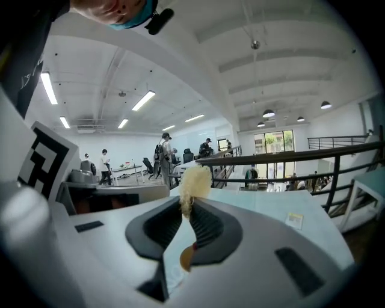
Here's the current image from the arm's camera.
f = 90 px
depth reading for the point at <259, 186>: 4.3 m
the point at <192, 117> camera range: 4.5 m
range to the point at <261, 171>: 5.1 m
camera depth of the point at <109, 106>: 2.8 m
